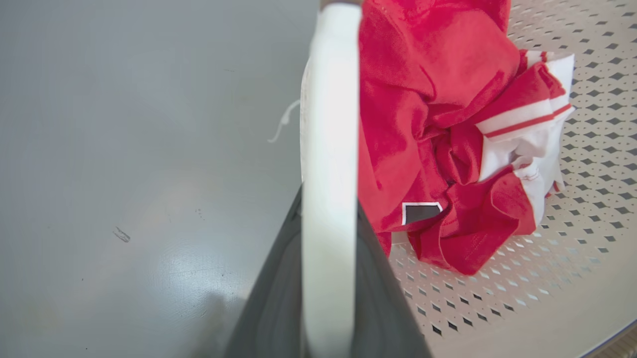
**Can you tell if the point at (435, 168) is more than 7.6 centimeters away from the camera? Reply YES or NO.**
YES

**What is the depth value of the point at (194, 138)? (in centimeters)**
19.3 centimeters

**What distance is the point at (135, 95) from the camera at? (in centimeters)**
17.7 centimeters

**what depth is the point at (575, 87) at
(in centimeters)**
18.9 centimeters

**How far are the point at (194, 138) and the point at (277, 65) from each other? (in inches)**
3.6 inches

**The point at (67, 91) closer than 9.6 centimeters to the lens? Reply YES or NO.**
NO

